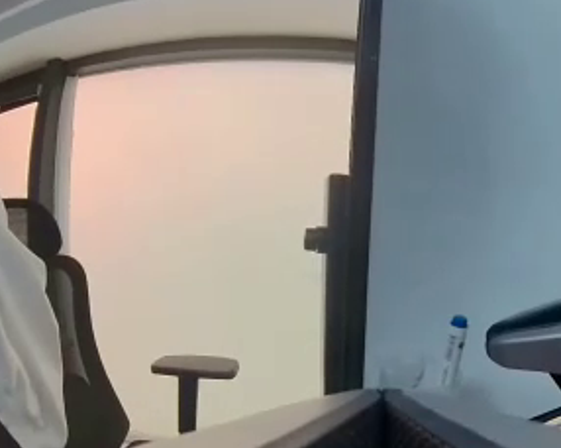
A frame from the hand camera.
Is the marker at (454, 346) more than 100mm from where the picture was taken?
yes

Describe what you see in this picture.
A dark office chair with white fabric over it stands in front of a pale, frosted-looking panel with a dark frame, and a marker with a blue end stands near a bluish surface on the right.

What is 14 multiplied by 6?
14 multiplied by 6 is 84.

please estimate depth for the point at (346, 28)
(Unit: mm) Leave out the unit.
918

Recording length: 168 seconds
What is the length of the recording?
The recording is 168 seconds long.

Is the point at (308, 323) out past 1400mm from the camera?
no

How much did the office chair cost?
The photo can't tell us what the chair cost.

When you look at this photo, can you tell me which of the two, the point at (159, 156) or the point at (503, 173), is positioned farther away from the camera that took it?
point at (159, 156)

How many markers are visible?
There is one marker.

